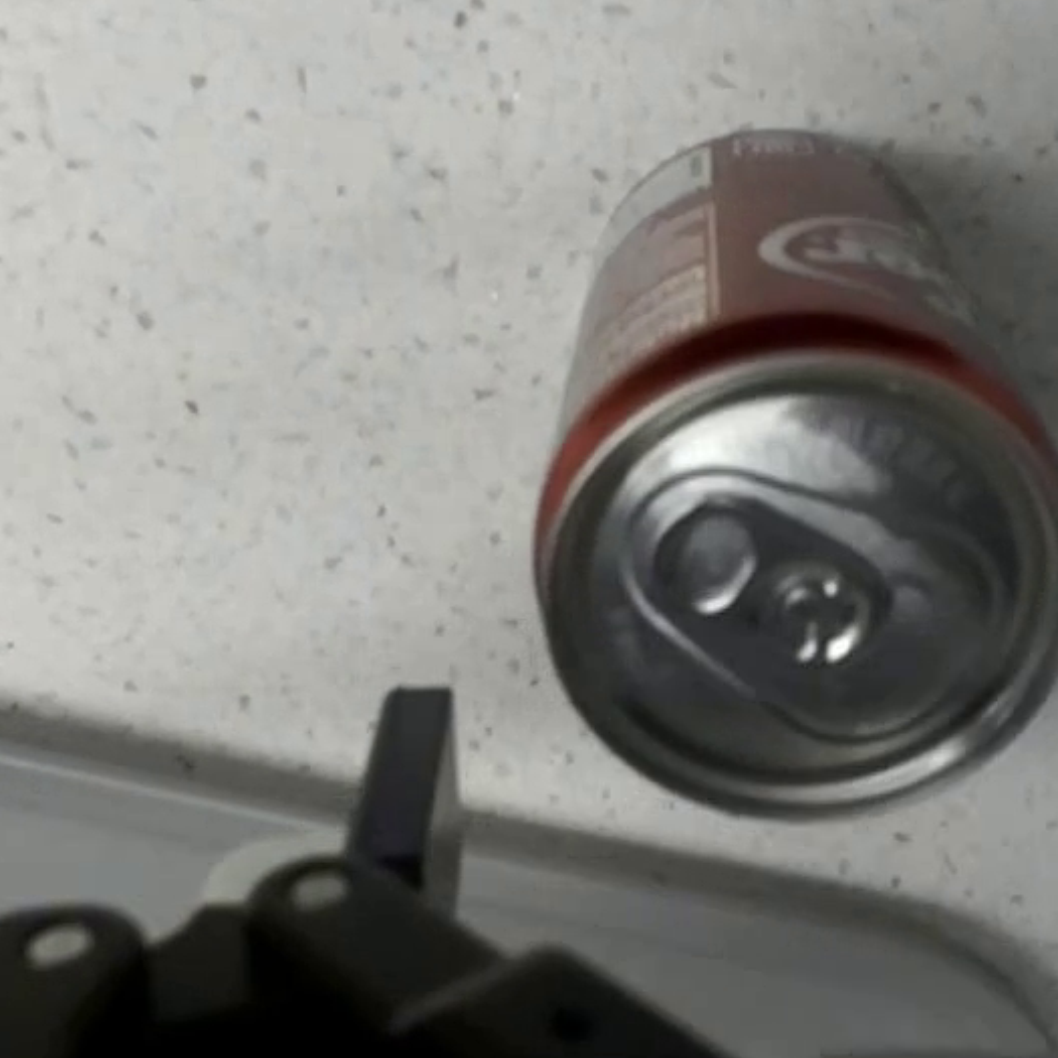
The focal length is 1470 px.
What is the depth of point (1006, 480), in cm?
14.2
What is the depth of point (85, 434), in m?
0.260
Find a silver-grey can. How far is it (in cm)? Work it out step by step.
Location: (809, 551)
Edges: (543, 616), (1000, 364)
Apparent size = √((1000 - 543)² + (616 - 364)²) = 522 px
True size ≈ 5.2 cm
Depth = focal length × true size / apparent size = 1470 × 5.2 / 522 = 14.6 cm
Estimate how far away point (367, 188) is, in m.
0.237
